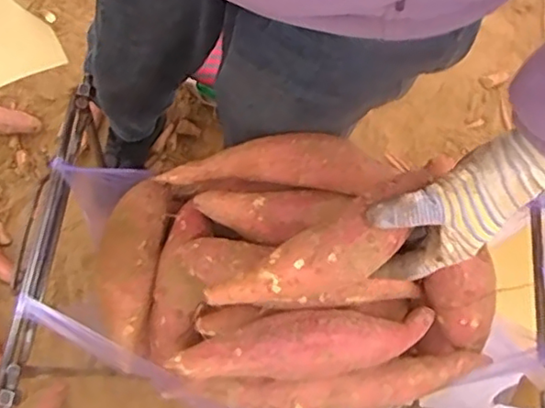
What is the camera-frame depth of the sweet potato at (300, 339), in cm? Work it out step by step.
Edges: (168, 361), (419, 340)
Actual size parallel to the image plane ~ 21.9 cm
Apparent size = sqrt((419 - 168)**2 + (361 - 340)**2) = 252 px
Focal length ~ 610 px
Depth = focal length * actual size / apparent size = 610 * 21.9 / 252 = 53.0 cm
